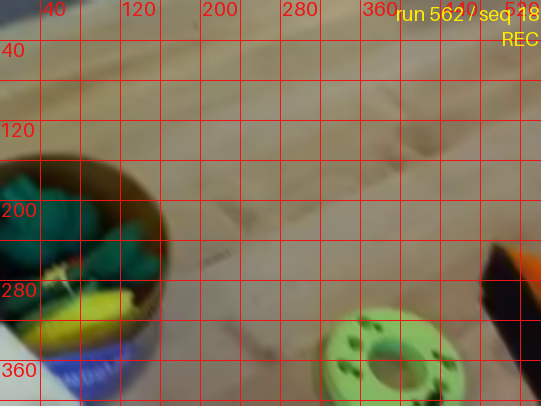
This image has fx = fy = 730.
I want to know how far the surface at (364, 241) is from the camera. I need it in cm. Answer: 57.8cm
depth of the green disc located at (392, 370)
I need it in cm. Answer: 50.3cm
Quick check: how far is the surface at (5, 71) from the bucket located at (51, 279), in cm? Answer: 29.9cm
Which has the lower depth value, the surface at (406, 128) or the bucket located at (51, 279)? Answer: the bucket located at (51, 279)
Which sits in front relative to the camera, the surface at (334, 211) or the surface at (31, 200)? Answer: the surface at (31, 200)
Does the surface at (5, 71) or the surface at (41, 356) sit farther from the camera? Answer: the surface at (5, 71)
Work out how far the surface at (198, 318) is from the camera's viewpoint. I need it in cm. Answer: 50.3cm
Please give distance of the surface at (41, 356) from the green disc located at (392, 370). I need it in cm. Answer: 24.4cm
